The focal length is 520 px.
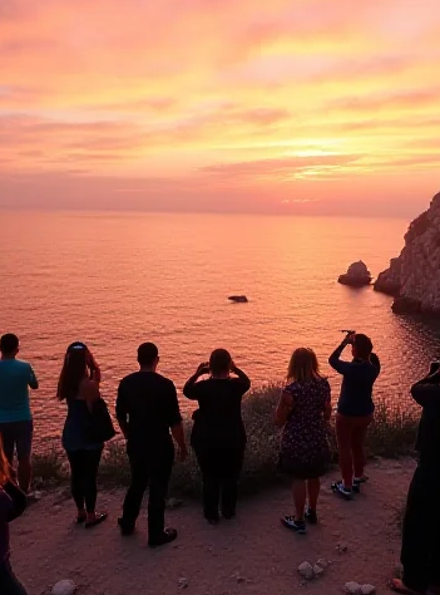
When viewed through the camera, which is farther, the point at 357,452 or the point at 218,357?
the point at 357,452

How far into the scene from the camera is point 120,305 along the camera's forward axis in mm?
56230

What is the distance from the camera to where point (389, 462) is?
1036 cm

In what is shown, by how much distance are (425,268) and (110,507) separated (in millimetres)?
52869

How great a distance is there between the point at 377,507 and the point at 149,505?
12.2 feet

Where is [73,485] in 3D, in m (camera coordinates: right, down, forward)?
(-2.30, 2.95, 8.22)

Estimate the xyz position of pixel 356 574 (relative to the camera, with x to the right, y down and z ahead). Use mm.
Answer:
(1754, 3546, 6587)

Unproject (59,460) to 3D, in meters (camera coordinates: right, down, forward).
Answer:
(-3.88, 3.94, 12.68)

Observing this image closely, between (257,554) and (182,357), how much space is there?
30.5 metres

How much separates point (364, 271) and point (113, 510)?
73.3 m

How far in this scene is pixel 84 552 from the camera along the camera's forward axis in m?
7.60

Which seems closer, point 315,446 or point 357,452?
point 315,446

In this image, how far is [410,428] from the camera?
37.0 feet

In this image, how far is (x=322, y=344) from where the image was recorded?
139ft

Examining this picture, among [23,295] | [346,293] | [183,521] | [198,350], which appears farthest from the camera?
[346,293]

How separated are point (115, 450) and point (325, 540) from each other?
5589 millimetres

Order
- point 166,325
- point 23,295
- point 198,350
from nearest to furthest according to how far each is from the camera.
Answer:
1. point 198,350
2. point 166,325
3. point 23,295

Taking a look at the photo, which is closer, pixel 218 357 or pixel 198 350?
pixel 218 357

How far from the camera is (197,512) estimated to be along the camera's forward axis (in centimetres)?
847

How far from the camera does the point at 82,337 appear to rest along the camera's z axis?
4085cm

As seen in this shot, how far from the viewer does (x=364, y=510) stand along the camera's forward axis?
8219 millimetres

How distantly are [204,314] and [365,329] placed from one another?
16195mm

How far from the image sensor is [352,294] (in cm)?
6904
